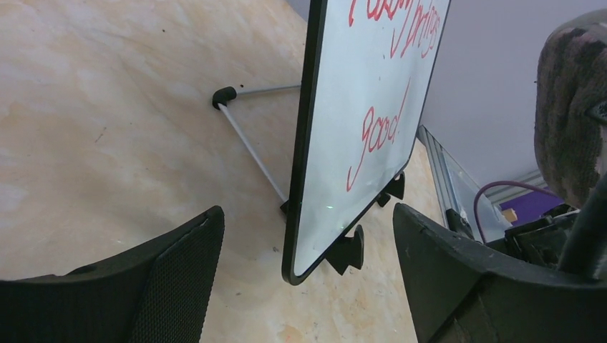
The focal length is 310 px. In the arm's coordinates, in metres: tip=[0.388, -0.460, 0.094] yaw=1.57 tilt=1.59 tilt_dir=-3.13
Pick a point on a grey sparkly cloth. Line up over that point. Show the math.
Grey sparkly cloth: at (572, 68)
Going straight down, the gripper lands at: (296, 219)
Gap right in the image ≈ 0.118 m
Gap up in the image ≈ 0.098 m
Image right, in the arm's axes = (cos(yaw), sin(yaw)) = (cos(1.57), sin(1.57)) = (0.001, 1.000)
Image up, in the arm's axes = (-sin(yaw), cos(yaw)) = (-1.000, 0.001)
Move = gap right * image right + gap up * image up = 0.118 * (0.001, 1.000) + 0.098 * (-1.000, 0.001) = (-0.098, 0.118) m
New position = tip + move = (0.388, -0.460) + (-0.098, 0.118) = (0.290, -0.342) m
Length of the move = sqrt((-0.098)^2 + 0.118^2) = 0.153 m
Already lined up (within 0.02 m)? 0.153 >= 0.02, so no
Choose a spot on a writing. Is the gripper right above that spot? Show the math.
Writing: at (380, 126)
Going straight down, the gripper lands at: (296, 219)
Gap right in the image ≈ 0.061 m
Gap up in the image ≈ 0.098 m
Image right, in the arm's axes = (cos(yaw), sin(yaw)) = (cos(1.57), sin(1.57)) = (0.001, 1.000)
Image up, in the arm's axes = (-sin(yaw), cos(yaw)) = (-1.000, 0.001)
Move = gap right * image right + gap up * image up = 0.061 * (0.001, 1.000) + 0.098 * (-1.000, 0.001) = (-0.098, 0.061) m
New position = tip + move = (0.388, -0.460) + (-0.098, 0.061) = (0.290, -0.399) m
Length of the move = sqrt((-0.098)^2 + 0.061^2) = 0.115 m
Lined up (within 0.02 m)? 0.115 >= 0.02, so no
